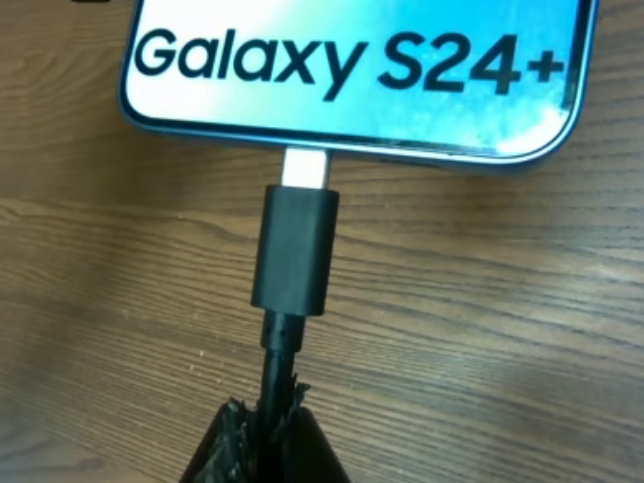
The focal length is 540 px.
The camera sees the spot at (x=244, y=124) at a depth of 8.6 centimeters.
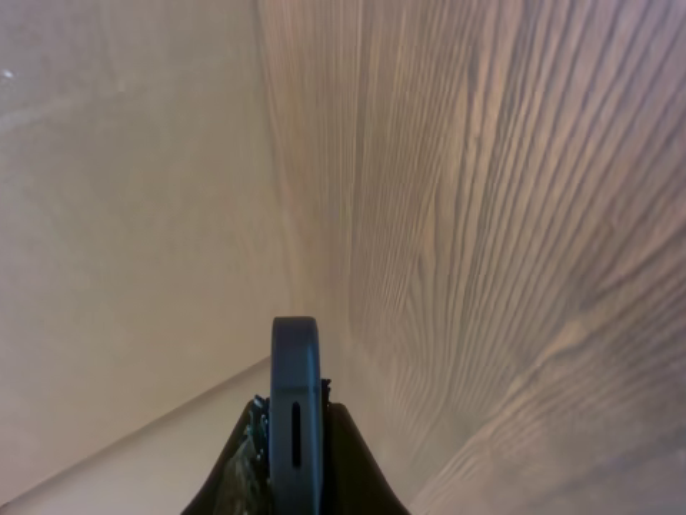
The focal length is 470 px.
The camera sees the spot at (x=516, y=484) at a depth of 44.8 centimeters.
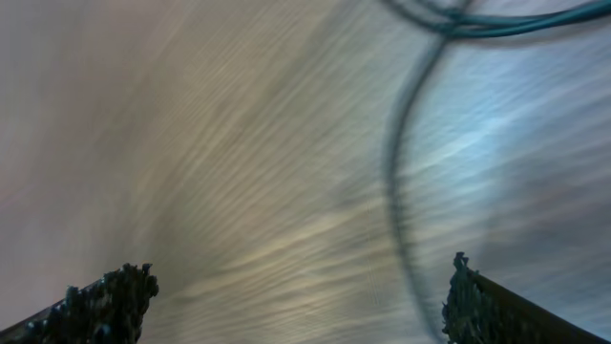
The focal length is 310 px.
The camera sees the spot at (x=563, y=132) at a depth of 13.8 centimeters.
